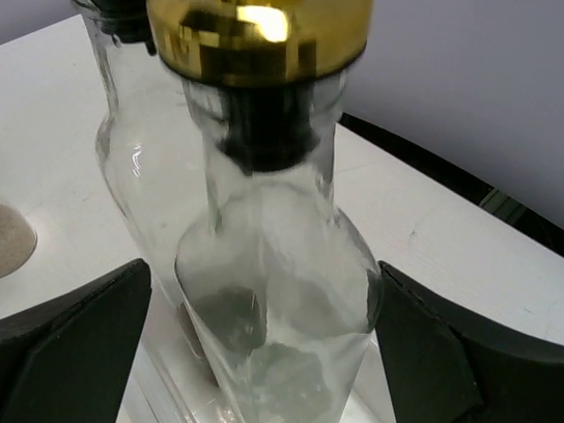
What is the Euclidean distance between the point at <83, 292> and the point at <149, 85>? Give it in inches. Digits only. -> 2.5
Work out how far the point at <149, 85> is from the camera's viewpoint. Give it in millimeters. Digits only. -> 123
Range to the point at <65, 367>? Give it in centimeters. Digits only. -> 8.9
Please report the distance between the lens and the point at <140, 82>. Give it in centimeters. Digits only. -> 12.2
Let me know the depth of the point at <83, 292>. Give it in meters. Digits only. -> 0.107
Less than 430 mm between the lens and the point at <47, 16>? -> No
